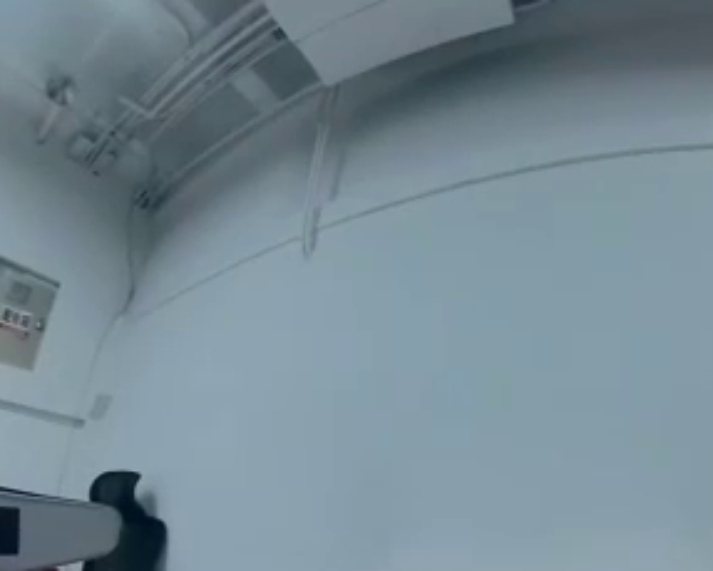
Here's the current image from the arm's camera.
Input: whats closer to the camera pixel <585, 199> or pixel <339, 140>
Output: Pixel <585, 199>
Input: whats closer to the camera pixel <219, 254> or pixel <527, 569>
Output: Pixel <527, 569>
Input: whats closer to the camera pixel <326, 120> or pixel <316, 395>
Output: Pixel <316, 395>
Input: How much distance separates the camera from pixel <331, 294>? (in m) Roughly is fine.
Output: About 1.3 m
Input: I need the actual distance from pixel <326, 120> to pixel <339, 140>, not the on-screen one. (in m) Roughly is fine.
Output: About 0.1 m
